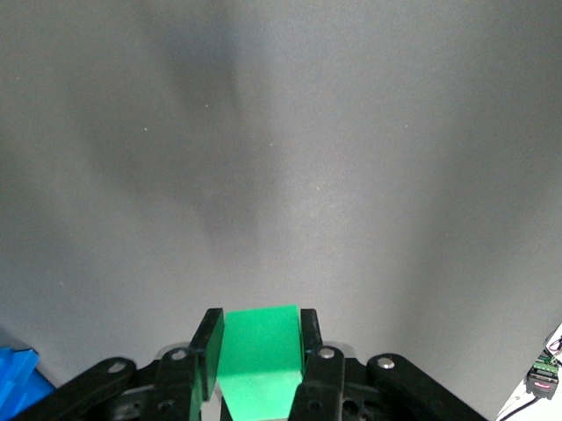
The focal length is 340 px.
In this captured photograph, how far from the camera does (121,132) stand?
237mm

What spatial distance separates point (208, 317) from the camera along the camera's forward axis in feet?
0.491

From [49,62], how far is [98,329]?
26.9 cm

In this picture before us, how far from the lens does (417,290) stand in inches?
13.87

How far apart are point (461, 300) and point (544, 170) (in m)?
0.159

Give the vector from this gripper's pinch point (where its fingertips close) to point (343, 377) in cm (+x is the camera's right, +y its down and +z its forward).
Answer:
(2.9, -1.1, -5.8)

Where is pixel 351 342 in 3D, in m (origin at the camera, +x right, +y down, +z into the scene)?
(0.080, 0.151, 0.400)

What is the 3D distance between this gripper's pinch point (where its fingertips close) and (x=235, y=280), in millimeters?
168

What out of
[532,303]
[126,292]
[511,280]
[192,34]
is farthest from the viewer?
[532,303]

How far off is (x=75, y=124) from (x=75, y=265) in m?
0.138

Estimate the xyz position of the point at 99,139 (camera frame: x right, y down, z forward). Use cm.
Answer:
(-13.0, -5.3, 23.9)

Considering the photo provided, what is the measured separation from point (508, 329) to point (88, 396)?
17.87 inches

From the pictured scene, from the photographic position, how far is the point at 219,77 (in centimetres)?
22.0

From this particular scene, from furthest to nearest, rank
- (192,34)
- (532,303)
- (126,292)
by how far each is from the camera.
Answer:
(532,303) > (126,292) > (192,34)

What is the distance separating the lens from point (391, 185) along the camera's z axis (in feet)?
0.902

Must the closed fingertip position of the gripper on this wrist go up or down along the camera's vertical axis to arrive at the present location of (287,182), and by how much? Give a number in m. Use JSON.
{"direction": "up", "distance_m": 0.087}

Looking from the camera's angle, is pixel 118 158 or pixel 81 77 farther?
pixel 118 158

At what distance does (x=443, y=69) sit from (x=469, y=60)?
1.7 centimetres

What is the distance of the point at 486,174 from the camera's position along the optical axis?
274 millimetres

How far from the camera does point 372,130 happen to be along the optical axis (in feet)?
0.809

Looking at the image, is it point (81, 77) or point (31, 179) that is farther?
point (31, 179)

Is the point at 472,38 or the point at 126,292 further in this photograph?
the point at 126,292

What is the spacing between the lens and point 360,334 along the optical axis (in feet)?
1.283

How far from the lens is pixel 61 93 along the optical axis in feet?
0.720

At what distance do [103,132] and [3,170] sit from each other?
0.279 ft

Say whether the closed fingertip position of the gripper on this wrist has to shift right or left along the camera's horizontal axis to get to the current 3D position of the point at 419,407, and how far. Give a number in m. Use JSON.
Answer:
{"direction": "right", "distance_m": 0.046}

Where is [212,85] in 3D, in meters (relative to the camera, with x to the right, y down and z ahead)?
(-0.046, -0.084, 0.222)
